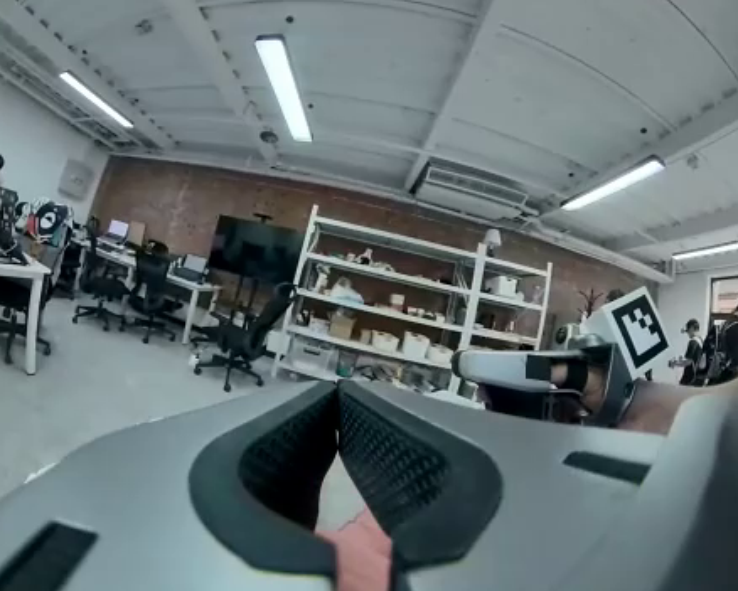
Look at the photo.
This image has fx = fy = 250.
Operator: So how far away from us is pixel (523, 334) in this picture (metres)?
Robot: It's 3.810 metres away.
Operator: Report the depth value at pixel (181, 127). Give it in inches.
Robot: Around 111.7 inches.
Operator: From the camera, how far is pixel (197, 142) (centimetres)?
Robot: 331.6 centimetres.
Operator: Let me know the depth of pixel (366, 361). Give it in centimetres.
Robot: It's 363.2 centimetres away.
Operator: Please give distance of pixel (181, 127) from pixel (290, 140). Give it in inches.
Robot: Around 76.7 inches, point to point.
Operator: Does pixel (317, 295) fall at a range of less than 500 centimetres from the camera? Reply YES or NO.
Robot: YES
